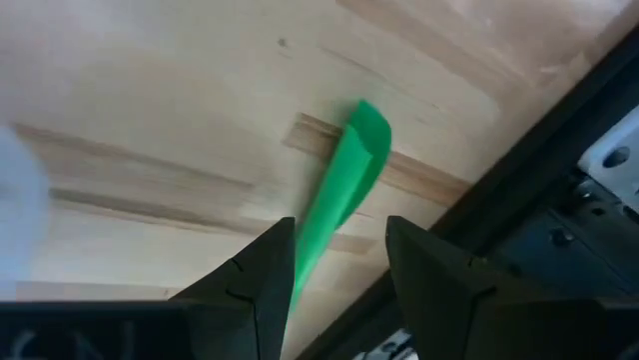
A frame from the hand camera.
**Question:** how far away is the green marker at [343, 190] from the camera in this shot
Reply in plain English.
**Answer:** The green marker at [343, 190] appears at a camera distance of 10.6 cm.

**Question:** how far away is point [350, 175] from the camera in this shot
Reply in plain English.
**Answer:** Point [350, 175] appears at a camera distance of 10.3 cm.

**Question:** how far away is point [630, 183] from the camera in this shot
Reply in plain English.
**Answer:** Point [630, 183] appears at a camera distance of 12.3 cm.

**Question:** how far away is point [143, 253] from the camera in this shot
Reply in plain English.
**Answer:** Point [143, 253] appears at a camera distance of 10.8 cm.

